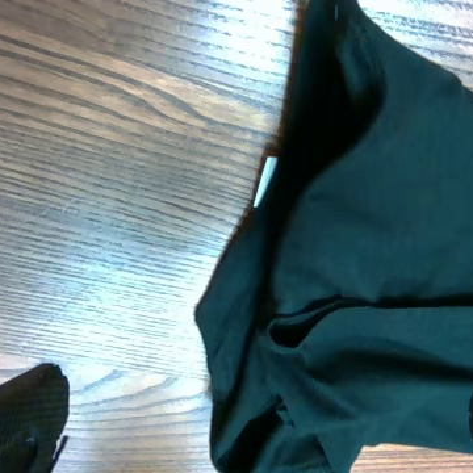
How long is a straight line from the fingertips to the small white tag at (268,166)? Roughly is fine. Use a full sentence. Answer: The gap between the jaw tips and the small white tag at (268,166) is about 12 cm.
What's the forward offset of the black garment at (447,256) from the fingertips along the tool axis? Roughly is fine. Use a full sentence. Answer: The approach depth from the fingertips to the black garment at (447,256) is about 14 cm.
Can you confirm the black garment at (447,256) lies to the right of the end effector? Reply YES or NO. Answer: YES
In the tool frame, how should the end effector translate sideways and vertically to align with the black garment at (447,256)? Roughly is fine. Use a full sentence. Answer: The alignment correction needed for the black garment at (447,256) in the gripper's own frame is 10 cm right and 4 cm down.
